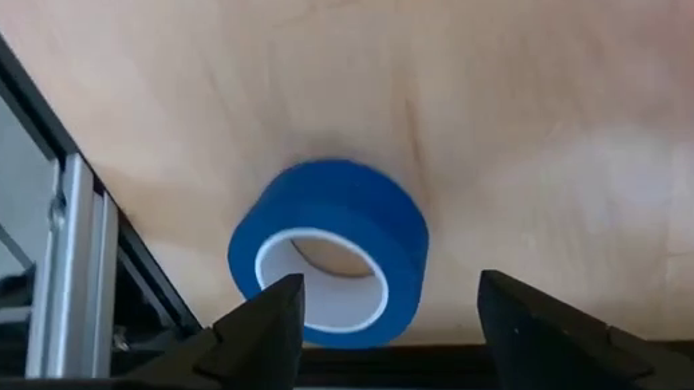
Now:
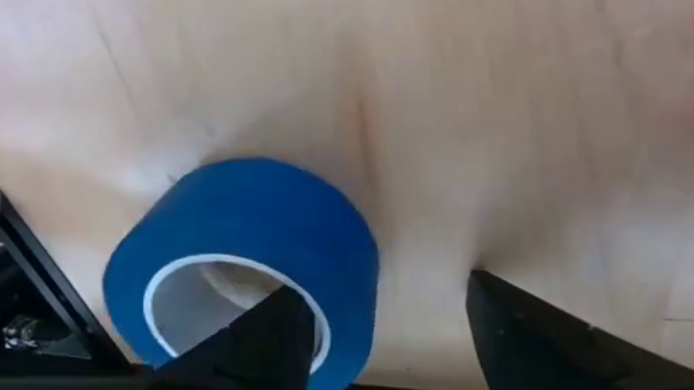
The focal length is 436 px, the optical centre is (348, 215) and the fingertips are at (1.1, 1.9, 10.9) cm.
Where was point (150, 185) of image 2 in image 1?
[244, 190]
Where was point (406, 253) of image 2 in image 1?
[449, 226]
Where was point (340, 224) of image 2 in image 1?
[395, 205]
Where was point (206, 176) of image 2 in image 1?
[294, 174]
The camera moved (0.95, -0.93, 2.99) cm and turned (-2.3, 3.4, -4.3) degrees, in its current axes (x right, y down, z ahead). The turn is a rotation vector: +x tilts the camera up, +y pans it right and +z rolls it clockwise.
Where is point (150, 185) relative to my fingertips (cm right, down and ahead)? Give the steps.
In image 1: (244, 190)
Lens distortion: small
Corrected for the turn = (244, 190) rotated by (2.3, -3.4, 4.3) degrees = (219, 163)
Parallax in x = 219 - 150 = 69 px
Pixels from centre = 219 - 348 = -129 px
Depth = (focal length × move right - pixels from centre × move ahead) / parallax = (436 × 0.95 - (-129) × 2.99) / 69 = (414.2 - (-385.71)) / 69 = 799.91 / 69 = 11.6 cm
Right of the camera = (x - centre x) × depth / focal length = (150 - 348) × 11.6 / 436 = -5.3 cm
Down from the camera = (y - centre y) × depth / focal length = (185 - 215) × 11.6 / 436 = -0.8 cm
From the fingertips = (right, down, depth) - fingertips = (-5.3, -0.8, 11.6) - (1.1, 1.9, 10.9) = (-6.4, -2.7, 0.7) cm
Between the fingers? no
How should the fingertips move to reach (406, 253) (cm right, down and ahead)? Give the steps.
In image 1: (449, 226)
Lens distortion: small
Corrected for the turn = (449, 226) rotated by (2.3, -3.4, 4.3) degrees = (422, 215)
Parallax in y = 215 - 253 = -38 px
Pixels from centre = 215 - 215 = 0 px
Depth = (focal length × move down - pixels from centre × move ahead) / parallax = (436 × (-0.93) - 0 × 2.99) / (-38) = (-405.48 - 0) / (-38) = -405.48 / (-38) = 10.7 cm
Right of the camera = (x - centre x) × depth / focal length = (406 - 348) × 10.7 / 436 = 1.4 cm
Down from the camera = (y - centre y) × depth / focal length = (253 - 215) × 10.7 / 436 = 0.9 cm
From the fingertips = (right, down, depth) - fingertips = (1.4, 0.9, 10.7) - (1.1, 1.9, 10.9) = (0.3, -1.0, -0.2) cm
Between the fingers? yes
